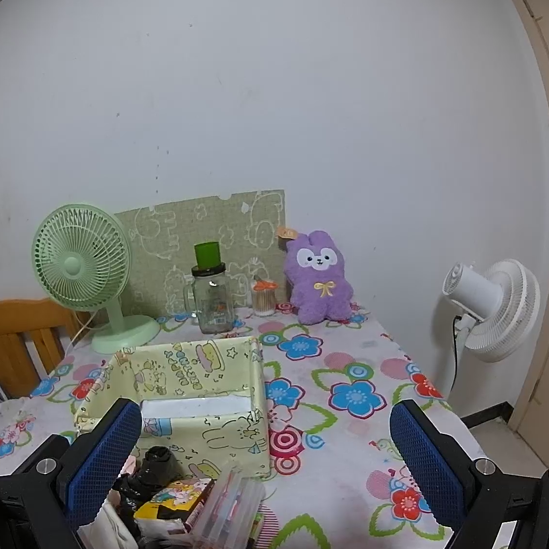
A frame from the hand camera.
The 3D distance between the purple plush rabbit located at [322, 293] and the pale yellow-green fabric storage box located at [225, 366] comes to 30.4 cm.
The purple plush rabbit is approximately 12.0 cm in width.
